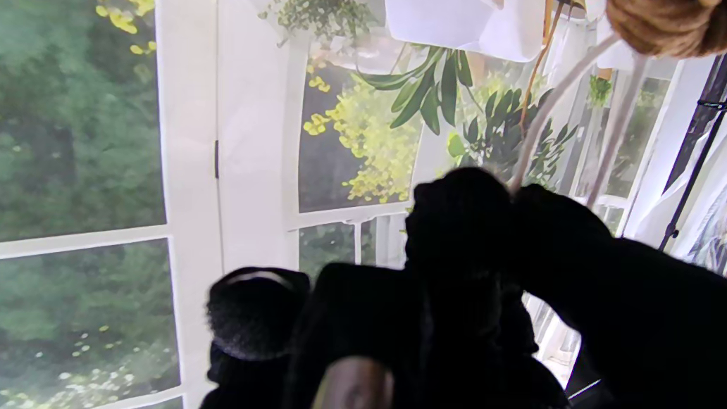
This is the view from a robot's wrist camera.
> The surface at (694, 222) is less than 30 inches from camera, true? Format: JSON
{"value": false}
> The surface at (63, 393) is less than 30 inches from camera, true? Format: JSON
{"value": true}
> The surface at (361, 117) is less than 12 inches from camera, true? Format: JSON
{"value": false}
> The surface at (462, 127) is less than 50 inches from camera, true? Format: JSON
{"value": true}
